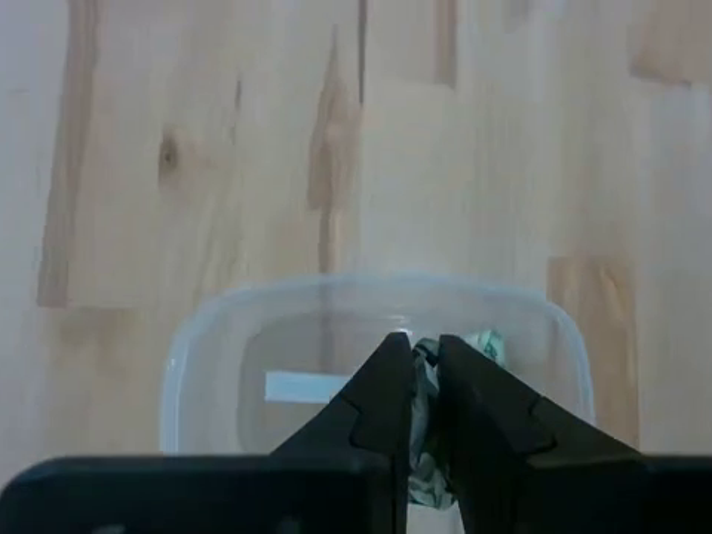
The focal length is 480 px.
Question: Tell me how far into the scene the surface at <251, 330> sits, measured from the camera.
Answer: 22.6 cm.

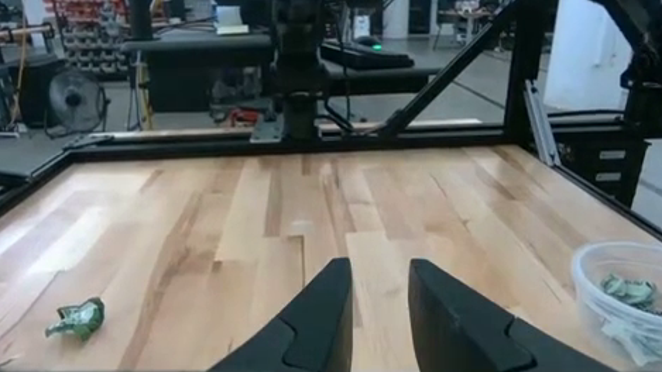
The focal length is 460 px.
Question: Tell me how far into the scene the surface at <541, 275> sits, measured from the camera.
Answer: 40.5 cm.

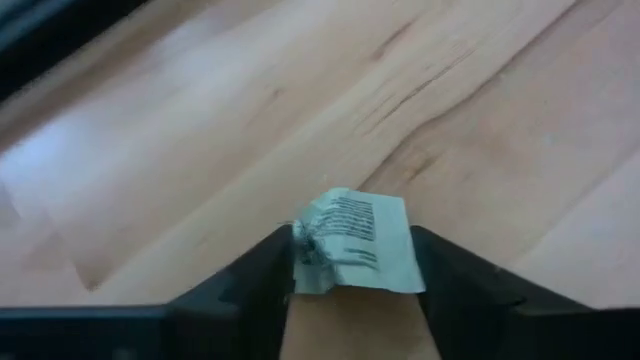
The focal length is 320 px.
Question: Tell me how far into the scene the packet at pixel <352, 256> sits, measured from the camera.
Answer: 9.9 cm.

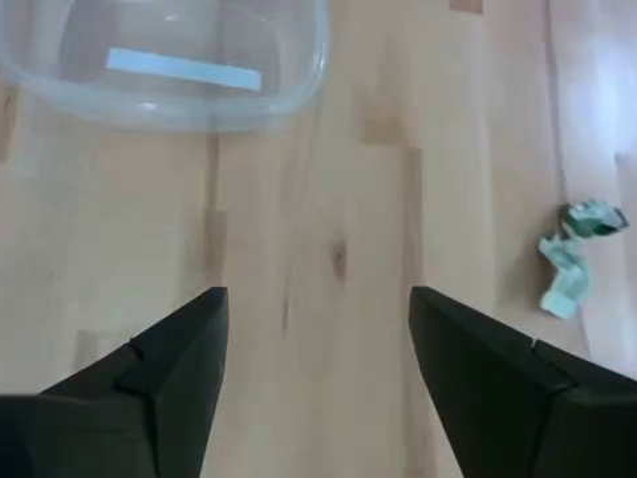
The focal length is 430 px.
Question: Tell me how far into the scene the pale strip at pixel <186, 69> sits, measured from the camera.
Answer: 22.9 cm.

